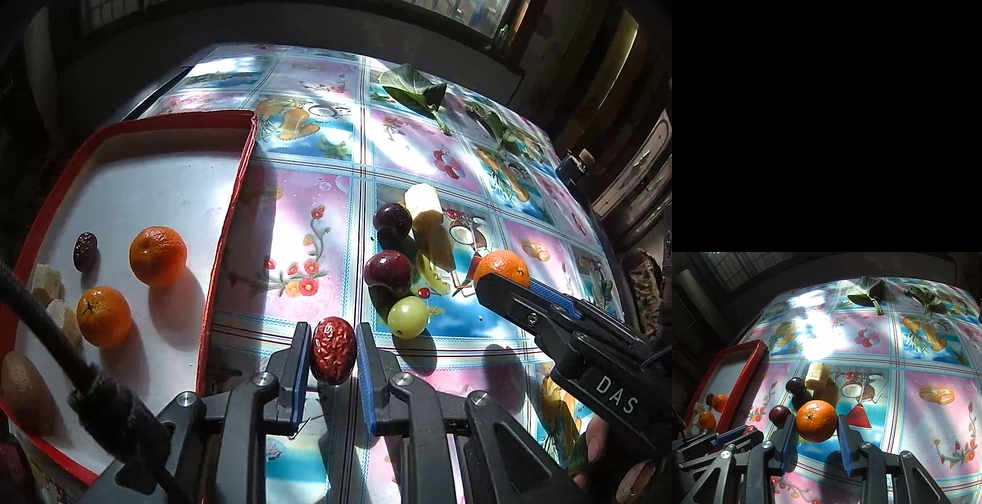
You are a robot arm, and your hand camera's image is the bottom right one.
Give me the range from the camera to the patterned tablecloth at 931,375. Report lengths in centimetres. 14.4 centimetres
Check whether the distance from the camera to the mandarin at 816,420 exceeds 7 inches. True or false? false
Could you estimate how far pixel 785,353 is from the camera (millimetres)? 252 millimetres
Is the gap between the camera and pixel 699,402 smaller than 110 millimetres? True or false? false
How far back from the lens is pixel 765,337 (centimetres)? 32.7 centimetres
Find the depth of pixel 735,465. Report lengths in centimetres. 5.6 centimetres
